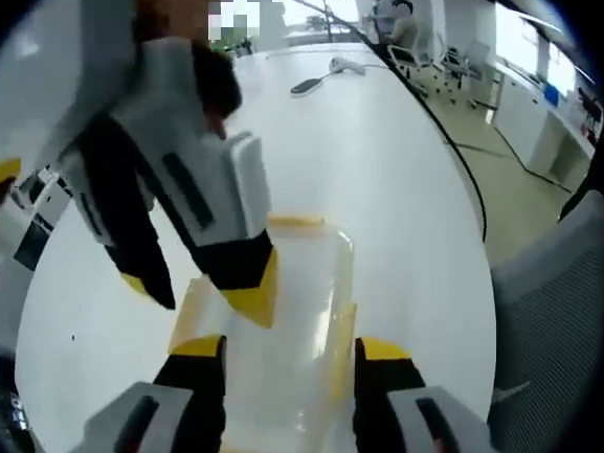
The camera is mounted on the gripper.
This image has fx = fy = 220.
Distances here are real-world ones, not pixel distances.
> distance the point at 142,300 and the point at 403,325
30.3 centimetres
> I want the depth gap: how far behind the point at 403,325 is the white table at pixel 379,165?
12.5 centimetres
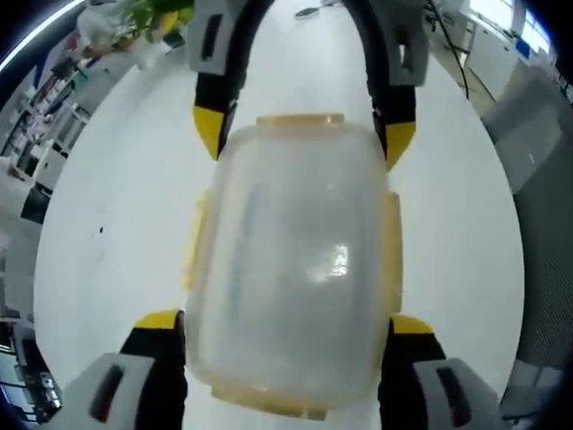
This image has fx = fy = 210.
> distance the point at 109,241 and the point at 114,218
3.6 centimetres
> I want the depth gap: how far behind the point at 400,322 is the point at 141,232?
13.4 centimetres
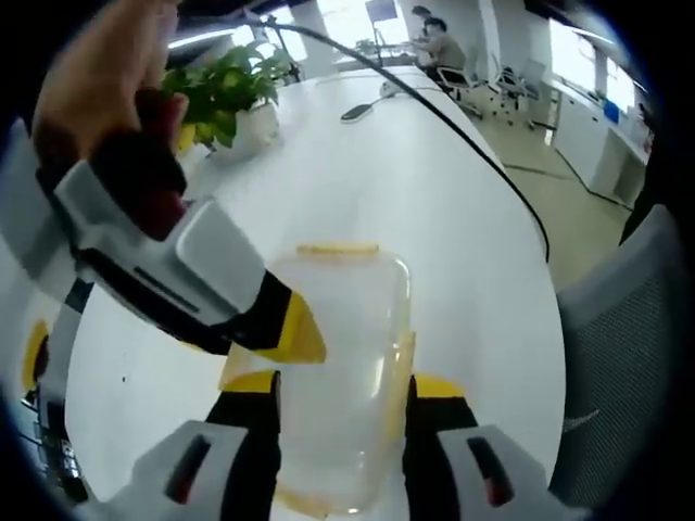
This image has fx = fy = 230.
> distance the potted plant at pixel 228,93 and the point at 454,300
54.4 centimetres
> I want the depth gap: how far behind the point at 412,402 is the point at 484,342?
8.5 centimetres
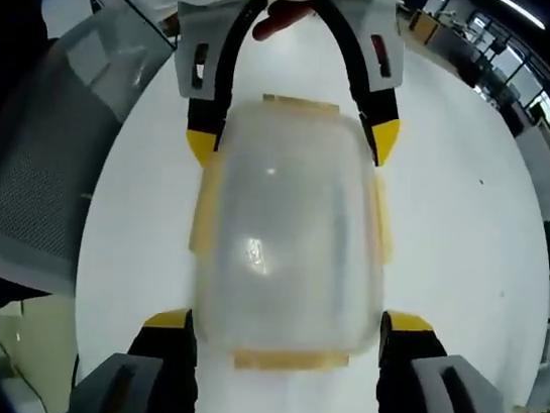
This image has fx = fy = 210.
> distance the point at 418,280 and the container at pixel 290,236
15.3 centimetres
> I want the depth gap: how far behind the point at 273,274 is the point at 406,201?
6.5 centimetres
